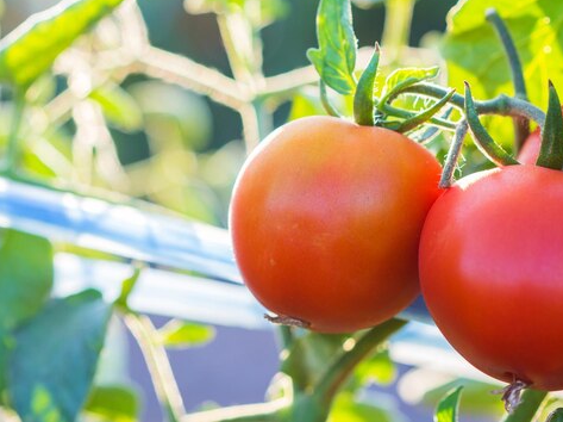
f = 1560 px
[INFO] point-to-point distance the green sepal at pixel (552, 134)–the tomato cluster at pixel (455, 240) (mm): 43
